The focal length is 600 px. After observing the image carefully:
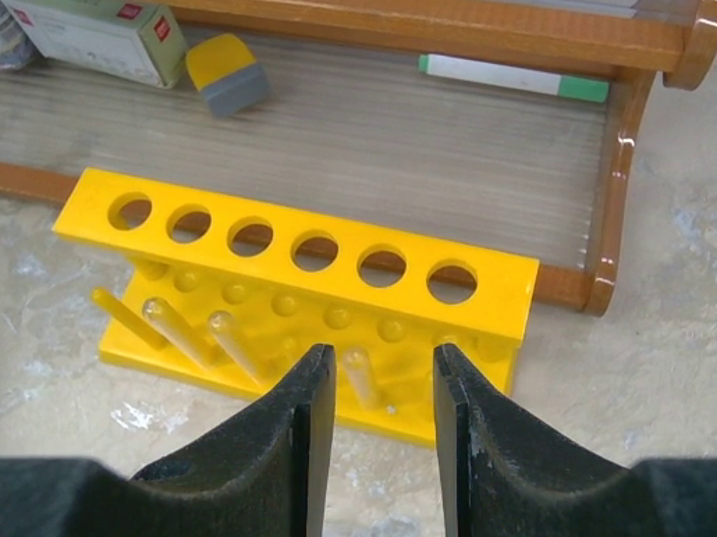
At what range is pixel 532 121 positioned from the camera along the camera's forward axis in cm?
40.0

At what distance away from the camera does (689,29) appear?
0.687ft

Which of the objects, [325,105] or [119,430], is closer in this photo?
[119,430]

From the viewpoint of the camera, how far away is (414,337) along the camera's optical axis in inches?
12.98

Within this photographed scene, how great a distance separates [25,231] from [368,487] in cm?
28.3

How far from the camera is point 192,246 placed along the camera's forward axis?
0.928 ft

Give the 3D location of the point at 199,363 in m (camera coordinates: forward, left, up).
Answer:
(0.332, 0.086, -0.052)

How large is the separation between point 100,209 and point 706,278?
1.094 ft

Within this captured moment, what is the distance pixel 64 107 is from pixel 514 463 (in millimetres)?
458

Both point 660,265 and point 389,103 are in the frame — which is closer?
point 660,265

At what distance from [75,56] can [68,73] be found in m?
0.032

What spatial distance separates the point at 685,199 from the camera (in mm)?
365

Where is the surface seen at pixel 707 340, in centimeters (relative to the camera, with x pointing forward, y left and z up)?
(32.3, -19.5, -4.0)

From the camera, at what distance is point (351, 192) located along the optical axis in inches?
15.45

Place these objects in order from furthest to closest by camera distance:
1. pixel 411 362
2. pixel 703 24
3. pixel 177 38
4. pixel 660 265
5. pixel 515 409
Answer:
1. pixel 177 38
2. pixel 660 265
3. pixel 411 362
4. pixel 703 24
5. pixel 515 409

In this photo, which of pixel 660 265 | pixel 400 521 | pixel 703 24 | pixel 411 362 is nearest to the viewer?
pixel 703 24

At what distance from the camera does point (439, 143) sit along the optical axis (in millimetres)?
401

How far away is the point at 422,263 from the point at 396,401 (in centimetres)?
8.8

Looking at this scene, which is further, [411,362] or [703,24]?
[411,362]

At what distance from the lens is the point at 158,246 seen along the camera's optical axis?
0.286 meters

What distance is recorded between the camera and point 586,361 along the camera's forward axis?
327 millimetres

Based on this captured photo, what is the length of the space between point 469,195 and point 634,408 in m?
0.159

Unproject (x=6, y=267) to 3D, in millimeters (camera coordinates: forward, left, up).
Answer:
(399, 228, 0)
